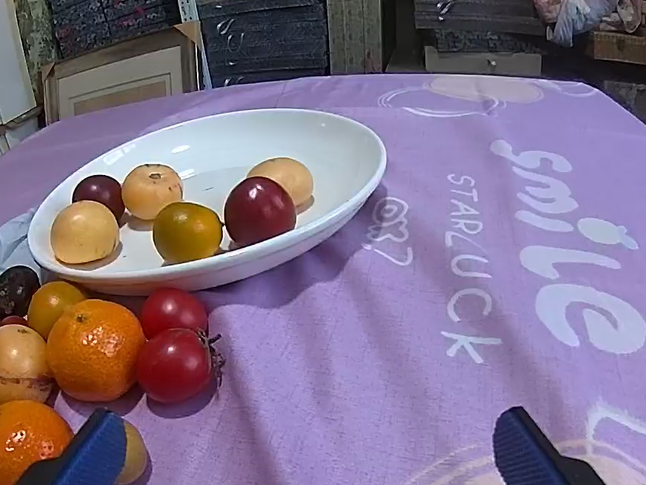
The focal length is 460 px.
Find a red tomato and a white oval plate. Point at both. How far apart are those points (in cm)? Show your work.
Red tomato: pixel (169, 308), depth ≈ 20.6 cm
White oval plate: pixel (210, 151), depth ≈ 39.2 cm
Offset in the image plane ≈ 13.4 cm
Depth offset = 39.2 - 20.6 = 18.6 cm
Distance = √(offset in the image plane² + depth offset²) = √(13.4² + 18.6²) = 22.9 cm
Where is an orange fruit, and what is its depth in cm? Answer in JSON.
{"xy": [95, 342], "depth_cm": 17.9}
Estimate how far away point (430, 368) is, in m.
0.191
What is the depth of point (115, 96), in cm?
132.9
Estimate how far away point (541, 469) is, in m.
0.082
